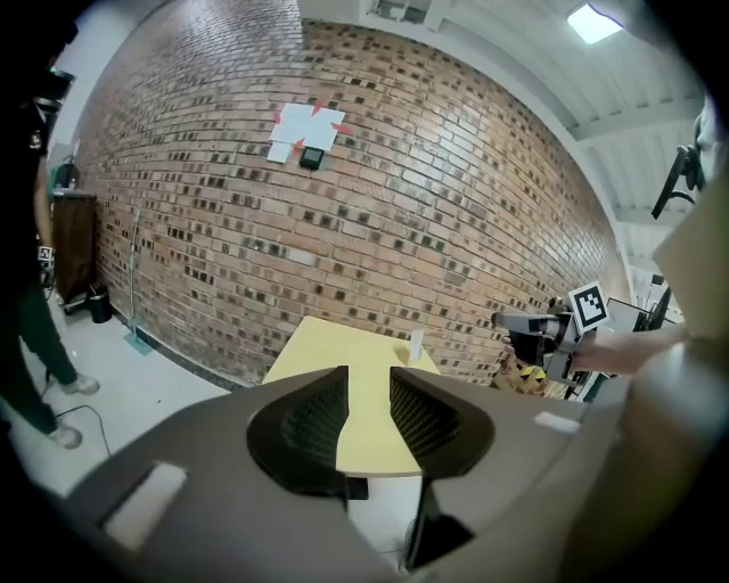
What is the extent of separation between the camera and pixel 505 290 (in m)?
0.870

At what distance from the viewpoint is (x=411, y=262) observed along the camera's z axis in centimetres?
78.0

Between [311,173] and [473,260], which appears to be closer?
[311,173]

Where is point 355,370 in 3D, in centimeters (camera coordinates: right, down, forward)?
(-3.7, 27.4, 53.0)

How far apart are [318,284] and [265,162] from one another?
2.022 feet

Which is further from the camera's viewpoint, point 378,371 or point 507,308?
point 507,308

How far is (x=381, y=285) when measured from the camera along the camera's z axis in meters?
0.795

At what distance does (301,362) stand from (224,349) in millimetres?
732

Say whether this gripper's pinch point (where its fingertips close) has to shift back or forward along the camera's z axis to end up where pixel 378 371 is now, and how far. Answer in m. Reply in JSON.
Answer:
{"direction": "forward", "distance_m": 0.447}

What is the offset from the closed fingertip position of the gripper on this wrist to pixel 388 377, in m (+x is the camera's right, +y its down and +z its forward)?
(0.065, 0.252, 0.429)

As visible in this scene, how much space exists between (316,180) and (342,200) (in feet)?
0.483

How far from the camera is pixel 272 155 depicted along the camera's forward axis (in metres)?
0.597

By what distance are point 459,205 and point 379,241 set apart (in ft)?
1.428

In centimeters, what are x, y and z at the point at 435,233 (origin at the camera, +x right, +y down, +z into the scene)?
(31.9, -25.0, 75.4)

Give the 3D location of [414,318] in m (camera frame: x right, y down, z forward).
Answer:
(0.239, 0.159, 0.854)

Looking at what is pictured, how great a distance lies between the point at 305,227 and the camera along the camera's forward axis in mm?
700

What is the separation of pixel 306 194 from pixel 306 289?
16.80 inches

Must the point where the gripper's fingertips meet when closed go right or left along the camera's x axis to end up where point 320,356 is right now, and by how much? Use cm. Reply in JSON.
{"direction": "left", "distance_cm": 16.5}

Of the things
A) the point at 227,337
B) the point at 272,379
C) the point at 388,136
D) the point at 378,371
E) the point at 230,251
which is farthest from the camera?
the point at 227,337

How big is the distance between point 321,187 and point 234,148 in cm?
51.2

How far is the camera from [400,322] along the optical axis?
0.854 metres

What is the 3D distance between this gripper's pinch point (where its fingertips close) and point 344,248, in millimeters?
676

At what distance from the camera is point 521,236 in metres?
0.791

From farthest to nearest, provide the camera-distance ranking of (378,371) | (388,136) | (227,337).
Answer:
(227,337) > (388,136) > (378,371)

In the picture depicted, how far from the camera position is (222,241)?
0.673m

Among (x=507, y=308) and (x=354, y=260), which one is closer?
(x=354, y=260)

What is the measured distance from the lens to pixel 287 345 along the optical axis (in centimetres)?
53.2
